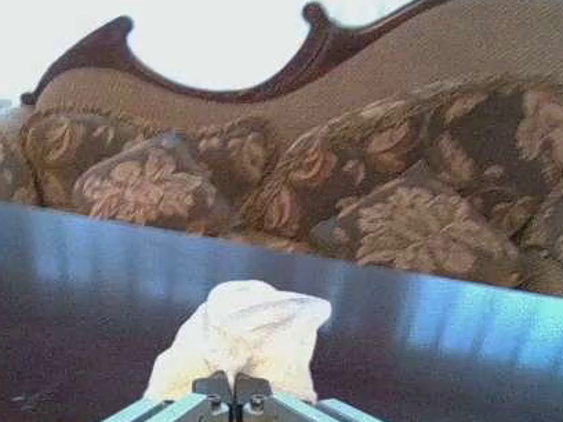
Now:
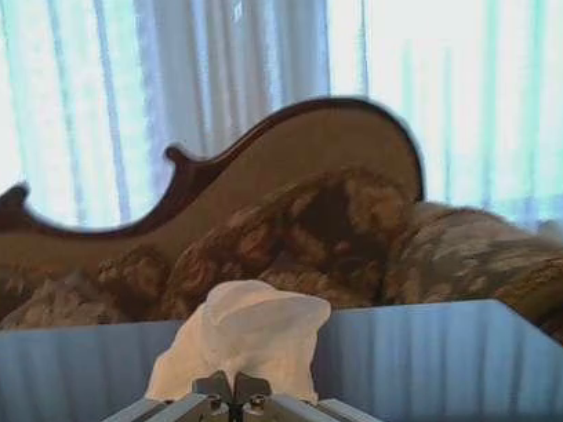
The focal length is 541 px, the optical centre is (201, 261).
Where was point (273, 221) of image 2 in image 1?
[419, 122]
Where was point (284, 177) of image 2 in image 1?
[444, 69]
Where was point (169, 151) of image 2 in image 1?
[307, 8]
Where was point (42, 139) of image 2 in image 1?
out of view
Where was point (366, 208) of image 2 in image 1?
[541, 131]
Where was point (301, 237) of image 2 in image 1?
[447, 149]
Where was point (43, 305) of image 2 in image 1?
[133, 164]
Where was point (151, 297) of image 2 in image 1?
[254, 178]
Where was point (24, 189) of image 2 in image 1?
[129, 23]
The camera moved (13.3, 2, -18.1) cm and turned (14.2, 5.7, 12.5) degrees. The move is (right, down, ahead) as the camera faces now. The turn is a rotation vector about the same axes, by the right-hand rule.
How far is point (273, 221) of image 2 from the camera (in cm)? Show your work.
Same point in image 1: (419, 122)
Lens distortion: small
With the camera's turn undone = (419, 122) rotated by (-14.2, -5.7, -12.5) degrees = (333, 225)
Disparity in x = 333 - 273 = 60 px
Pixels from centre = 333 - 201 = 132 px
Depth = (focal length × move right - pixels from centre × move ahead) / disparity = (541 × 13.3 - 132 × (-18.1)) / 60 = (7195.3 - (-2389.2)) / 60 = 9584.5 / 60 = 159.7 cm
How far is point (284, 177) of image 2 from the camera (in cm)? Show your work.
Same point in image 1: (444, 69)
Lens distortion: small
With the camera's turn undone = (444, 69) rotated by (-14.2, -5.7, -12.5) degrees = (341, 176)
Disparity in x = 341 - 284 = 57 px
Pixels from centre = 341 - 201 = 140 px
Depth = (focal length × move right - pixels from centre × move ahead) / disparity = (541 × 13.3 - 140 × (-18.1)) / 57 = (7195.3 - (-2534)) / 57 = 9729.3 / 57 = 170.7 cm
